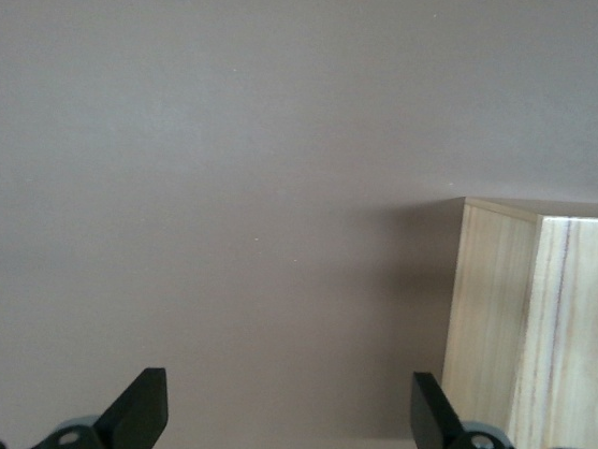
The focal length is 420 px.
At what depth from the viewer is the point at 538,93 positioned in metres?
0.59

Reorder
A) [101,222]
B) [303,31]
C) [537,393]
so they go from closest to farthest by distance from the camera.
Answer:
[537,393] → [303,31] → [101,222]

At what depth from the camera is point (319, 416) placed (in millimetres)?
670

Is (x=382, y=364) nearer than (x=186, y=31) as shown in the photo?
No

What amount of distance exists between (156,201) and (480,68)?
50.7 centimetres

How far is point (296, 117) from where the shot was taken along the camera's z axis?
1.974 feet

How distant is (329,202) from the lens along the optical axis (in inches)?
24.37

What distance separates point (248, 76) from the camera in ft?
1.95

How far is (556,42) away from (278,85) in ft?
1.31

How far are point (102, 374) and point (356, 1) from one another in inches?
26.76

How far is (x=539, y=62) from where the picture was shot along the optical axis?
0.58 meters

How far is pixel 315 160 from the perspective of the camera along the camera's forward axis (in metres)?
0.61

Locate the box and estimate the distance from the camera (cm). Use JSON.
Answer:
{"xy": [553, 332], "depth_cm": 42.2}

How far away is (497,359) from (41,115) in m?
0.69

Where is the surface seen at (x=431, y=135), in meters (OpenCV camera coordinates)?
(0.192, -0.129, 0.602)

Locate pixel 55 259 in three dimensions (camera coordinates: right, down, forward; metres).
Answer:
(-0.369, 0.053, 0.639)

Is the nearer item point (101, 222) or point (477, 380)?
point (477, 380)

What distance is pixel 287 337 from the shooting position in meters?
0.65
